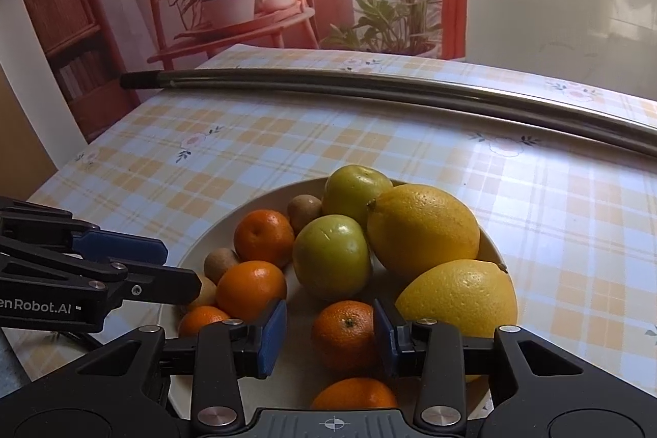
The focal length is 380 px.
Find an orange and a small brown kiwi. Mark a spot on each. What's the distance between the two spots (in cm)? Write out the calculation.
Orange: pixel (246, 288), depth ~ 19.8 cm
Small brown kiwi: pixel (306, 207), depth ~ 24.5 cm
Gap in the image plane ~ 5.3 cm
Depth gap = 24.5 - 19.8 = 4.7 cm
Distance = sqrt(gap in the image plane**2 + depth gap**2) = sqrt(5.3**2 + 4.7**2) = 7.1 cm
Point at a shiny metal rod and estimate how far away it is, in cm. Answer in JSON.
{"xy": [484, 102], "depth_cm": 32.6}
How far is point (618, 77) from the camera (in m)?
1.031
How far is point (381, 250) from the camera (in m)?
0.197
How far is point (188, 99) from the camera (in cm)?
48.5
